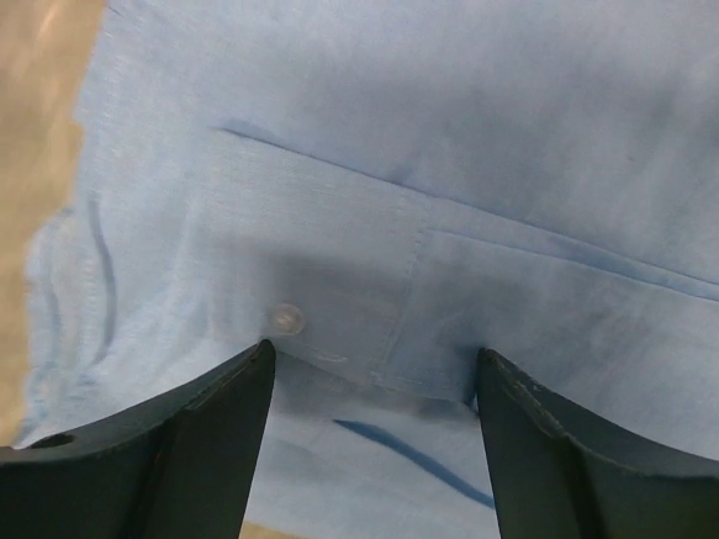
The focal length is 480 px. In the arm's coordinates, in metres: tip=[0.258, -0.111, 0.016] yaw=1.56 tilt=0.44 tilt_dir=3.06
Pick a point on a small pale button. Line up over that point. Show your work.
Small pale button: pixel (286, 318)
Where the gripper would land: (374, 343)
Error right in the picture ≈ -0.028 m
Error up in the picture ≈ 0.009 m
Picture right, in the arm's axes = (cos(yaw), sin(yaw)) = (cos(1.56), sin(1.56)) = (0.011, 1.000)
Picture up, in the arm's axes = (-sin(yaw), cos(yaw)) = (-1.000, 0.011)
Move = error right · picture right + error up · picture up = -0.028 · (0.011, 1.000) + 0.009 · (-1.000, 0.011) = (-0.009, -0.028) m
Target = tip + move = (0.258, -0.111) + (-0.009, -0.028) = (0.249, -0.139) m
Distance to move = √((-0.009)² + (-0.028)²) = 0.029 m
Lined up before the move (within 0.02 m)? 0.029 ≥ 0.02, so no
